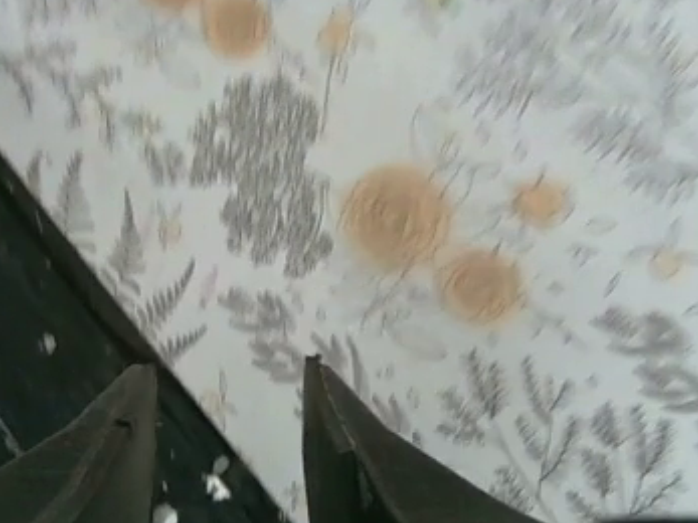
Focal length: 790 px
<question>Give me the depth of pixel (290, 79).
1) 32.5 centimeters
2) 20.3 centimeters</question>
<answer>1) 32.5 centimeters</answer>
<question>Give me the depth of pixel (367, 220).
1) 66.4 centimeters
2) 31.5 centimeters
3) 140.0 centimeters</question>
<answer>2) 31.5 centimeters</answer>
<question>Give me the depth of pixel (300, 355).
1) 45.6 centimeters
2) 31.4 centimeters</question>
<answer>2) 31.4 centimeters</answer>
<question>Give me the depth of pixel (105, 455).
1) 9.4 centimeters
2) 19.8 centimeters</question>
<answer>1) 9.4 centimeters</answer>
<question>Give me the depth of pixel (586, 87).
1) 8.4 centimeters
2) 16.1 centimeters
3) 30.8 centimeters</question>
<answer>3) 30.8 centimeters</answer>
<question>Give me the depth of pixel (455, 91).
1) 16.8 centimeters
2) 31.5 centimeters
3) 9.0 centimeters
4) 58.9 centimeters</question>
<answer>2) 31.5 centimeters</answer>
